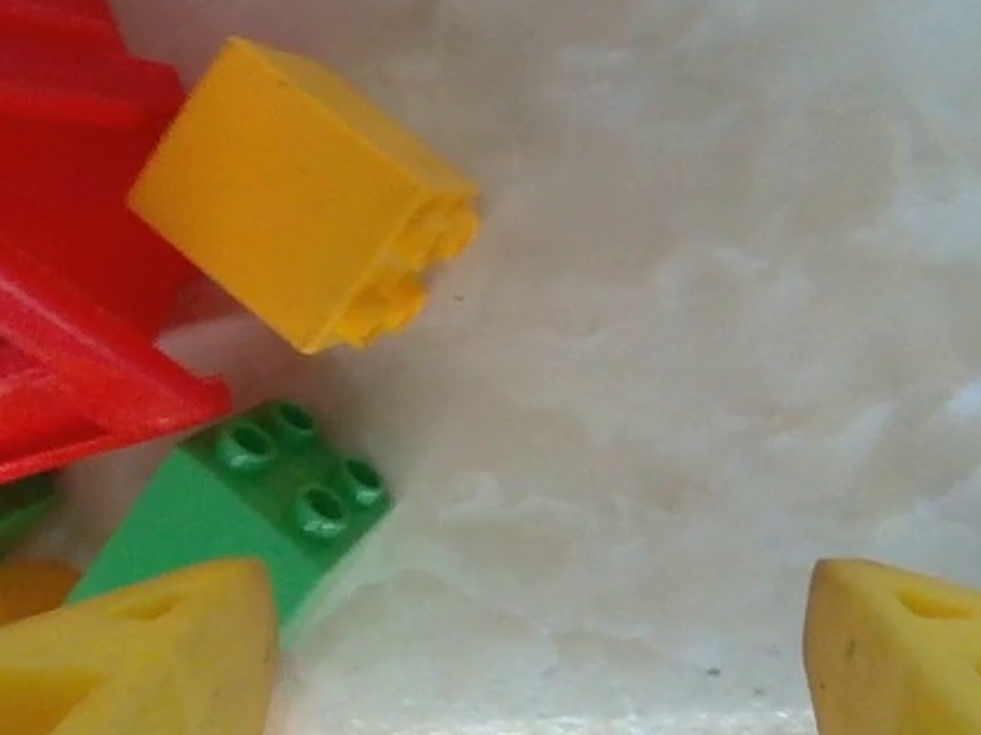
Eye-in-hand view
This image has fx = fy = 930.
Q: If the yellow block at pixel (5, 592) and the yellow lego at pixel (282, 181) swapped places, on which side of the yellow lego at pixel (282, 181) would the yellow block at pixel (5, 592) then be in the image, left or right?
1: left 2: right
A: 2: right
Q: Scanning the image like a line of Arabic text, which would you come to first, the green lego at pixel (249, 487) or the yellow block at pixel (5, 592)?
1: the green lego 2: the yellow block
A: 1: the green lego
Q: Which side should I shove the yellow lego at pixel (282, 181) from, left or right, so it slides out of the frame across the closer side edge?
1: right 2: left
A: 1: right
